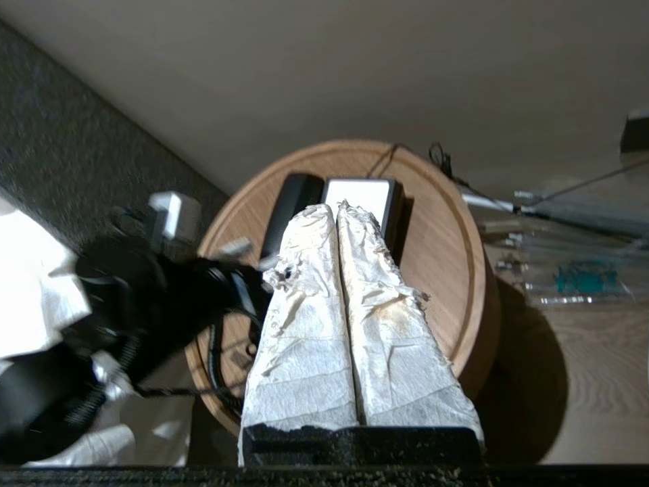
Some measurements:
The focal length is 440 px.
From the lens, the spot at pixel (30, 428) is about 0.273 meters away.
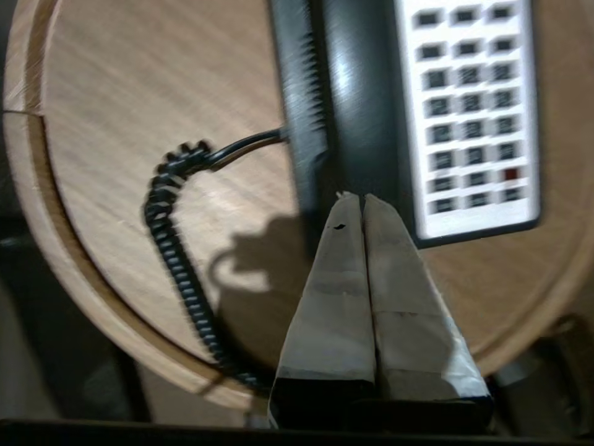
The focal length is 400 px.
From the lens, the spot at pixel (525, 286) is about 0.281 meters away.
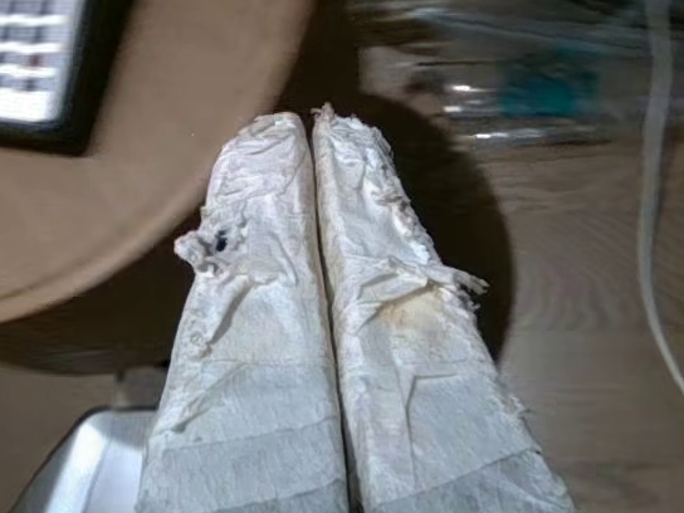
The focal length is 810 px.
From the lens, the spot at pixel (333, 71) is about 0.466 meters away.
